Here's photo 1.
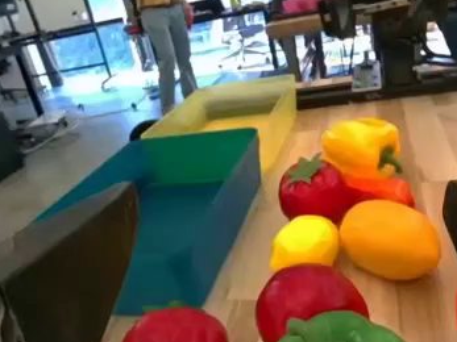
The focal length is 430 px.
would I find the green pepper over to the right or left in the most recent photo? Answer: right
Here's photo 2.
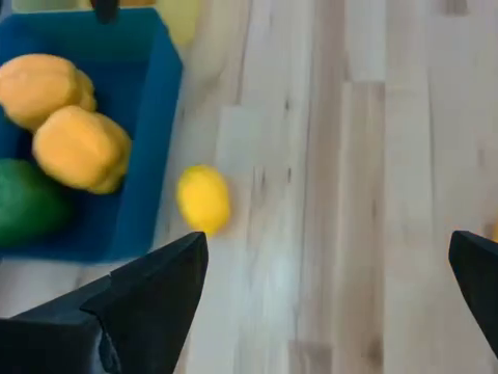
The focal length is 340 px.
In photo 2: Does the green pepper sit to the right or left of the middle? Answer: left
